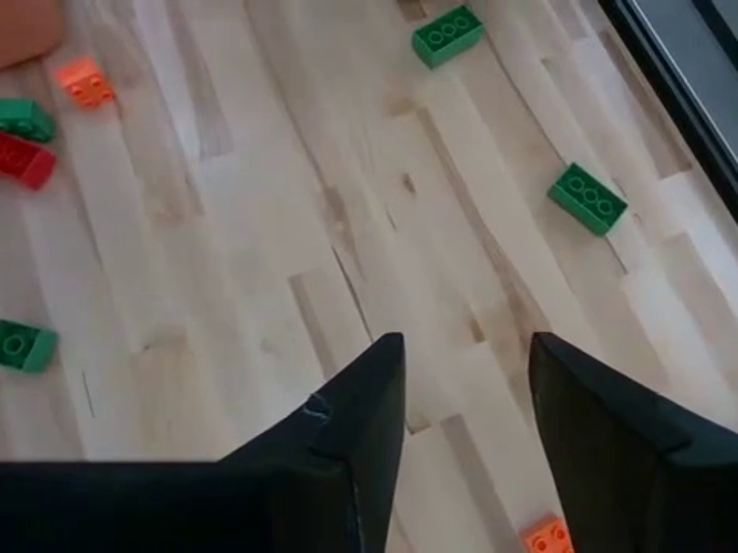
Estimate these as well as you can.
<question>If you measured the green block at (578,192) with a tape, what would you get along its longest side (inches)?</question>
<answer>approximately 2.5in</answer>
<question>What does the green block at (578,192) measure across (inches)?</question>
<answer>approximately 1.5in</answer>
